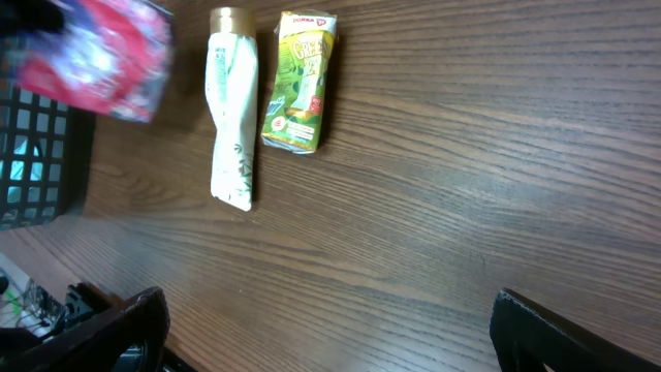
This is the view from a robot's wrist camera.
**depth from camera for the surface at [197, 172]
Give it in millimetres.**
That's 437 millimetres.

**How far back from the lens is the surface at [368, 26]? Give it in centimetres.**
Estimated at 33.4 centimetres.

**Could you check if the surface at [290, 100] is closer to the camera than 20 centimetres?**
No.

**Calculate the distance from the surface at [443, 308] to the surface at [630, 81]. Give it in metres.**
Approximately 0.220 metres.

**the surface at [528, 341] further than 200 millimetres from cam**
No.

